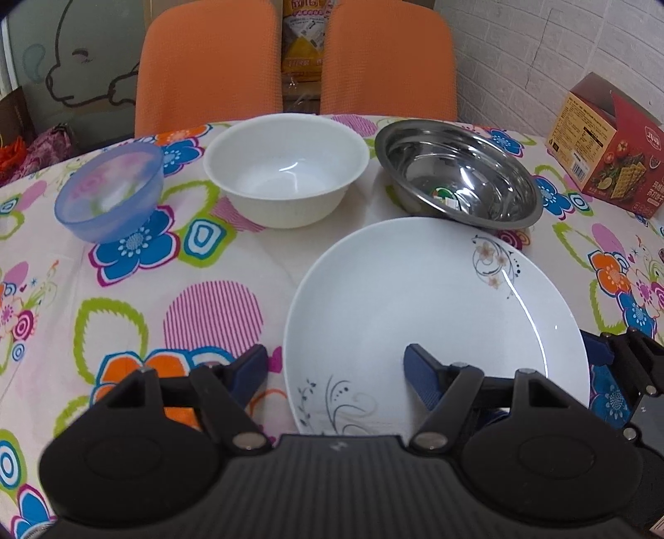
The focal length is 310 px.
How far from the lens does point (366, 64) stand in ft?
2.097

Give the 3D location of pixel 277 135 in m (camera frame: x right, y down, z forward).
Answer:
(-0.056, -0.117, 0.236)

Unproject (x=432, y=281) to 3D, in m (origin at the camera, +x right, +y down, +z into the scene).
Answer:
(0.059, 0.004, 0.201)

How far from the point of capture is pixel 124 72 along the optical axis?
0.825 meters

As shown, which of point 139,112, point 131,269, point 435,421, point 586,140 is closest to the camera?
point 435,421

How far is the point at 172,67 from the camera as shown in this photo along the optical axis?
1.723ft

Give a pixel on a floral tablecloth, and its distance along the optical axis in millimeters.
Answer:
[125,299], 170 millimeters

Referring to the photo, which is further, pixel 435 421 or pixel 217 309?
pixel 217 309

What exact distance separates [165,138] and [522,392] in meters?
0.383

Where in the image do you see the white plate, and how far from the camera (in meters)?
(436, 315), 0.191 meters

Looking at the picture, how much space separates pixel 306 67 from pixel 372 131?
0.808 m

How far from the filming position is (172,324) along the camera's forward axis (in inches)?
6.54

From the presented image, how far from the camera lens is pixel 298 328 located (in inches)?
5.73

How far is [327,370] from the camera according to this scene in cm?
15.1

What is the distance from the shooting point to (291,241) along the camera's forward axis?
21.4cm

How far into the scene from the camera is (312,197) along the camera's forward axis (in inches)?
6.80

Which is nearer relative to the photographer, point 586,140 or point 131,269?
point 131,269

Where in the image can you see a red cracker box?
(610, 145)

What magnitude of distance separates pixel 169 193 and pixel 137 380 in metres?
0.206

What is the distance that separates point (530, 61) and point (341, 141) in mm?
741
